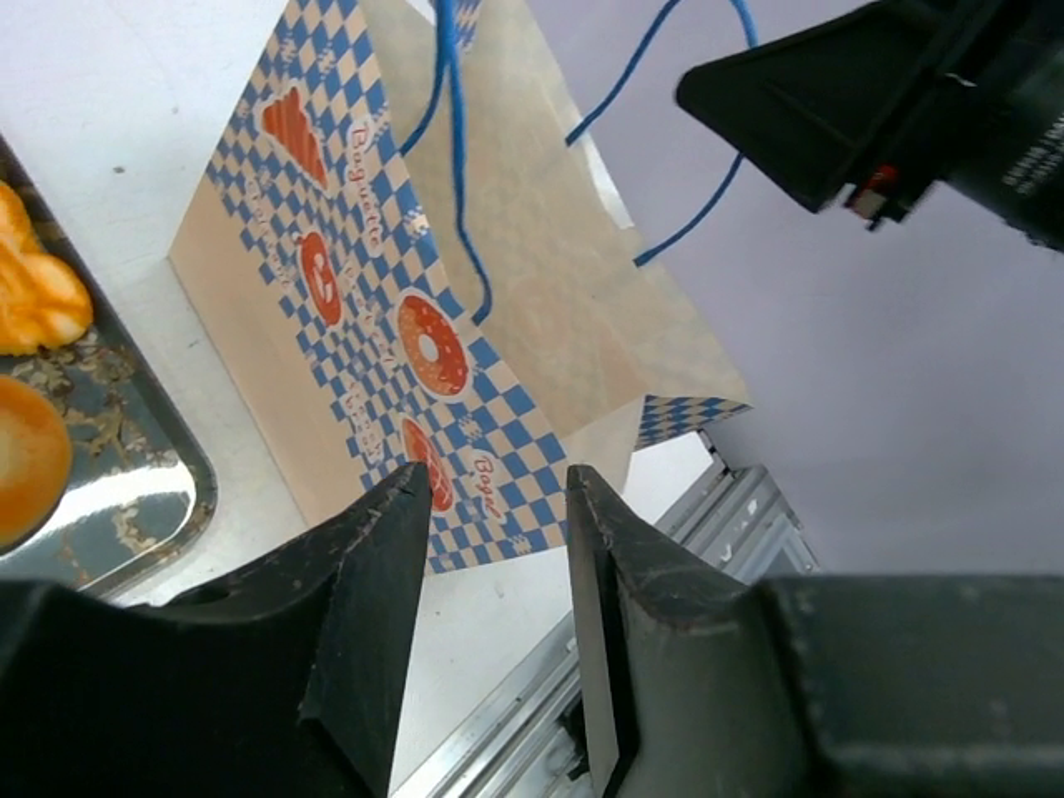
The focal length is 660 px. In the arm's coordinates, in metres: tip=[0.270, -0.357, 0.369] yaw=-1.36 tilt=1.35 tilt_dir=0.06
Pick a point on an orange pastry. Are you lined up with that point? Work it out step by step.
Orange pastry: at (45, 306)
Going straight down, the gripper lands at: (206, 615)
Offset right in the picture ≈ -0.131 m
Offset up in the picture ≈ 0.168 m
Picture right, in the arm's axes = (cos(yaw), sin(yaw)) = (cos(-1.36), sin(-1.36)) = (0.209, -0.978)
Picture up, in the arm's axes = (-sin(yaw), cos(yaw)) = (0.978, 0.209)
Move = offset right × picture right + offset up × picture up = -0.131 × (0.209, -0.978) + 0.168 × (0.978, 0.209) = (0.137, 0.163) m
Target = tip + move = (0.270, -0.357) + (0.137, 0.163) = (0.407, -0.194) m
Distance to move = √(0.137² + 0.163²) = 0.213 m
Lined up (within 0.02 m)? 0.213 ≥ 0.02, so no
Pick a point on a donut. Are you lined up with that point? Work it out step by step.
Donut: at (429, 341)
Going straight down, the gripper lands at: (206, 615)
Offset right in the picture ≈ 0.030 m
Offset up in the picture ≈ 0.096 m
Picture right, in the arm's axes = (cos(yaw), sin(yaw)) = (cos(-1.36), sin(-1.36)) = (0.209, -0.978)
Picture up, in the arm's axes = (-sin(yaw), cos(yaw)) = (0.978, 0.209)
Move = offset right × picture right + offset up × picture up = 0.030 × (0.209, -0.978) + 0.096 × (0.978, 0.209) = (0.100, -0.009) m
Target = tip + move = (0.270, -0.357) + (0.100, -0.009) = (0.370, -0.366) m
Distance to move = √(0.100² + (-0.009)²) = 0.100 m
Lined up (within 0.02 m)? 0.100 ≥ 0.02, so no
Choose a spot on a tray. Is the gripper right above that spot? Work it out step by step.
Tray: at (138, 502)
Going straight down, the gripper lands at: (206, 615)
Offset right in the picture ≈ -0.054 m
Offset up in the picture ≈ 0.065 m
Picture right, in the arm's axes = (cos(yaw), sin(yaw)) = (cos(-1.36), sin(-1.36)) = (0.209, -0.978)
Picture up, in the arm's axes = (-sin(yaw), cos(yaw)) = (0.978, 0.209)
Move = offset right × picture right + offset up × picture up = -0.054 × (0.209, -0.978) + 0.065 × (0.978, 0.209) = (0.052, 0.066) m
Target = tip + move = (0.270, -0.357) + (0.052, 0.066) = (0.322, -0.291) m
Distance to move = √(0.052² + 0.066²) = 0.084 m
Lined up (within 0.02 m)? 0.084 ≥ 0.02, so no
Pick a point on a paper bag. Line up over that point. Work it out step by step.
Paper bag: at (323, 290)
Going straight down, the gripper lands at: (206, 615)
Offset right in the picture ≈ -0.001 m
Offset up in the picture ≈ 0.150 m
Picture right, in the arm's axes = (cos(yaw), sin(yaw)) = (cos(-1.36), sin(-1.36)) = (0.209, -0.978)
Picture up, in the arm's axes = (-sin(yaw), cos(yaw)) = (0.978, 0.209)
Move = offset right × picture right + offset up × picture up = -0.001 × (0.209, -0.978) + 0.150 × (0.978, 0.209) = (0.146, 0.032) m
Target = tip + move = (0.270, -0.357) + (0.146, 0.032) = (0.416, -0.325) m
Distance to move = √(0.146² + 0.032²) = 0.149 m
Lined up to begin with (within 0.02 m)? 0.149 ≥ 0.02, so no
